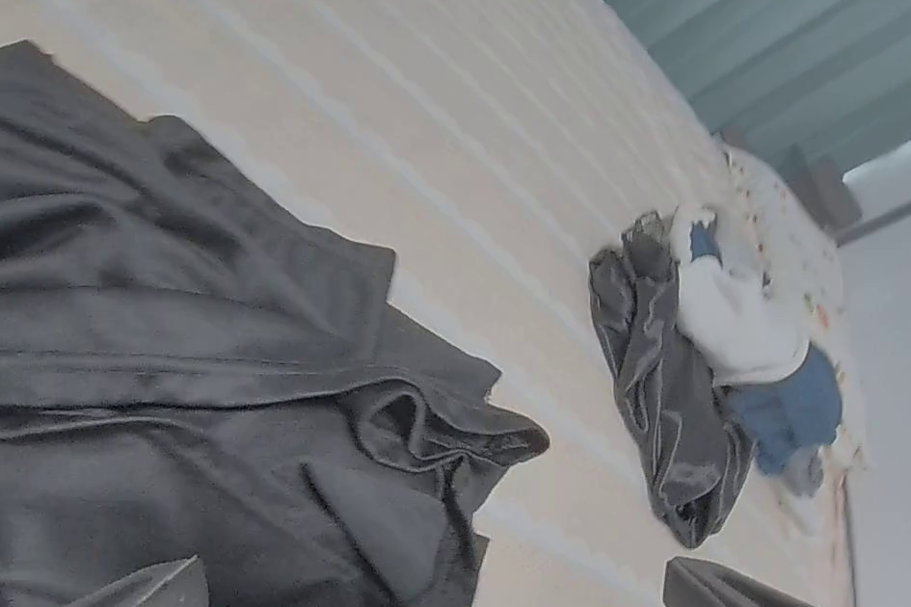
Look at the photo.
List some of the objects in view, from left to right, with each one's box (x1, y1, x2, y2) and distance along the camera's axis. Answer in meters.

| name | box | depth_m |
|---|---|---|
| black satin garment | [589, 214, 752, 547] | 0.346 |
| white cloth | [672, 206, 810, 386] | 0.385 |
| blue cloth | [724, 345, 843, 476] | 0.461 |

